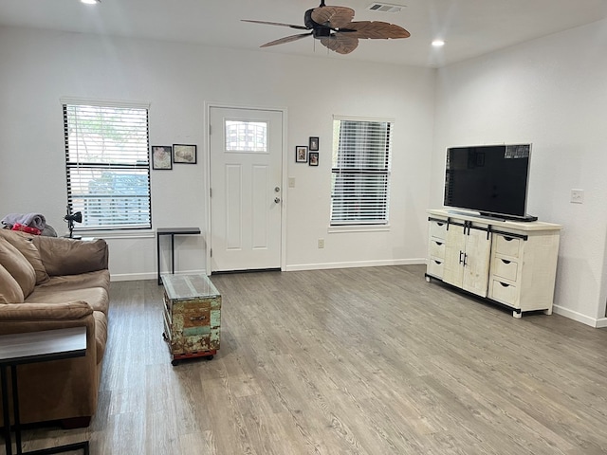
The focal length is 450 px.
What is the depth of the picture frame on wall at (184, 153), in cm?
528.9
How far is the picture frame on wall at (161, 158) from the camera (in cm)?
520.3
